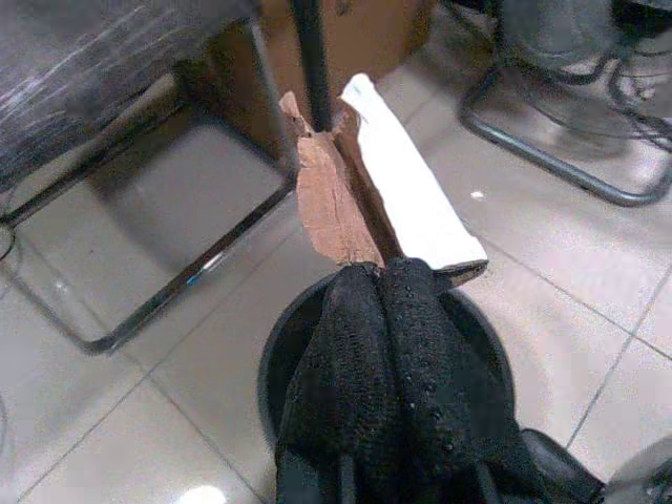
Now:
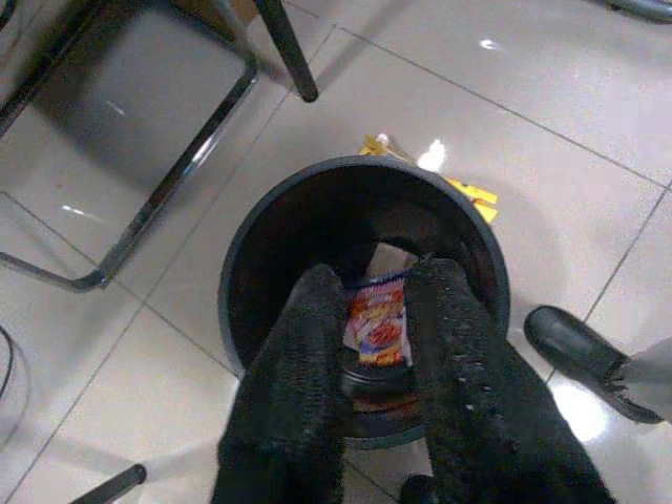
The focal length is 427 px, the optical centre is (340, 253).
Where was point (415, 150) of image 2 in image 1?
hidden
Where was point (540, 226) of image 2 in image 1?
[525, 351]
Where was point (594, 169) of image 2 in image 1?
[571, 309]
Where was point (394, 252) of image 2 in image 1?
hidden
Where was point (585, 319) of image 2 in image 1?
[567, 446]
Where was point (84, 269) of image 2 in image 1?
[96, 333]
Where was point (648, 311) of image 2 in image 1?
[621, 443]
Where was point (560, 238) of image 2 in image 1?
[543, 365]
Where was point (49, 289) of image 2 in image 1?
[55, 347]
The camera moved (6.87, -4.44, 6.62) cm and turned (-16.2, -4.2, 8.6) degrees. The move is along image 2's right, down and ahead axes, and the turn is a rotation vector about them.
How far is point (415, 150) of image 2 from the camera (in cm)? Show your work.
In image 1: hidden, so can't triangulate
Depth ≈ 63.1 cm
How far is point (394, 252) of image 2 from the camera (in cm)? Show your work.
In image 1: hidden, so can't triangulate
Depth ≈ 58.7 cm
